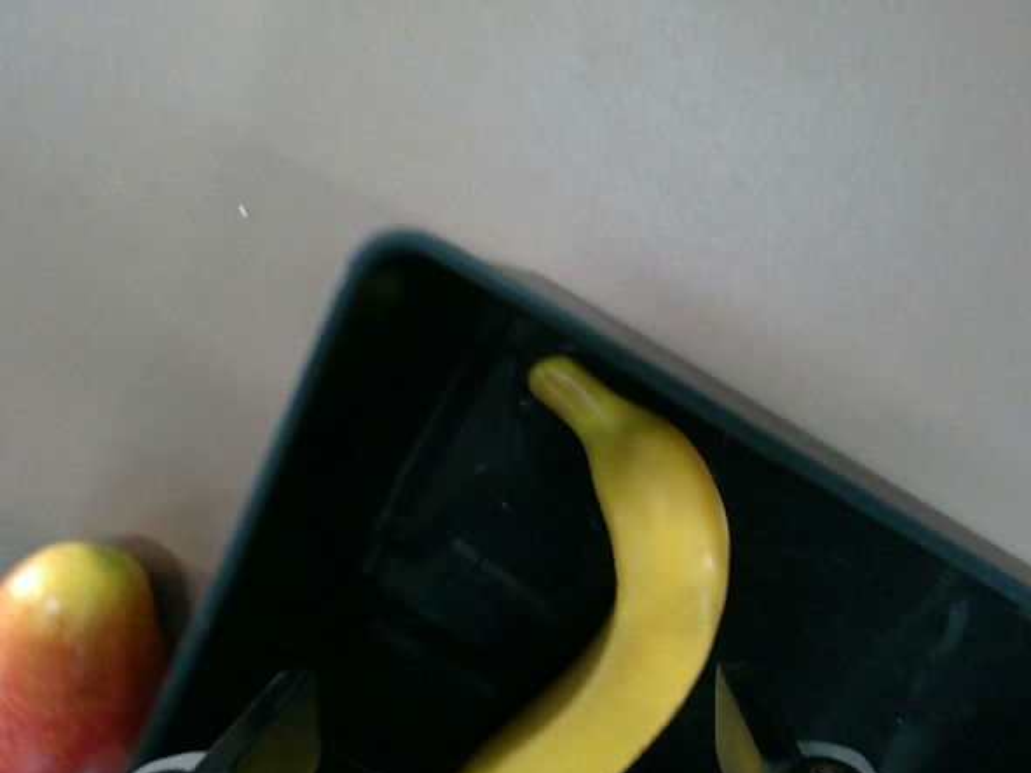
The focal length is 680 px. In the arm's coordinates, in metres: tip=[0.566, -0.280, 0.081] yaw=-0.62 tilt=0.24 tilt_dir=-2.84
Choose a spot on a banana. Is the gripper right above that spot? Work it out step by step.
Banana: pixel (655, 578)
Spot straight below the gripper: (570, 529)
Offset right in the image ≈ 0.032 m
Offset up in the image ≈ 0.002 m
Image right, in the arm's axes = (cos(yaw), sin(yaw)) = (cos(-0.62), sin(-0.62)) = (0.814, -0.581)
Image up, in the arm's axes = (-sin(yaw), cos(yaw)) = (0.581, 0.814)
Move = offset right * image right + offset up * image up = 0.032 * (0.814, -0.581) + 0.002 * (0.581, 0.814) = (0.027, -0.017) m
Target = tip + move = (0.566, -0.280) + (0.027, -0.017) = (0.593, -0.297) m
Distance to move = sqrt(0.027^2 + (-0.017)^2) = 0.032 m
Lined up (within 0.02 m)? 0.032 >= 0.02, so no
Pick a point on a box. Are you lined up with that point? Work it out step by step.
Box: pixel (436, 524)
Spot straight below the gripper: (570, 529)
Offset right in the image ≈ -0.051 m
Offset up in the image ≈ 0.001 m
Image right, in the arm's axes = (cos(yaw), sin(yaw)) = (cos(-0.62), sin(-0.62)) = (0.814, -0.581)
Image up, in the arm's axes = (-sin(yaw), cos(yaw)) = (0.581, 0.814)
Move = offset right * image right + offset up * image up = -0.051 * (0.814, -0.581) + 0.001 * (0.581, 0.814) = (-0.041, 0.030) m
Target = tip + move = (0.566, -0.280) + (-0.041, 0.030) = (0.525, -0.250) m
Distance to move = sqrt((-0.041)^2 + 0.030^2) = 0.051 m
Lined up (within 0.02 m)? 0.051 >= 0.02, so no
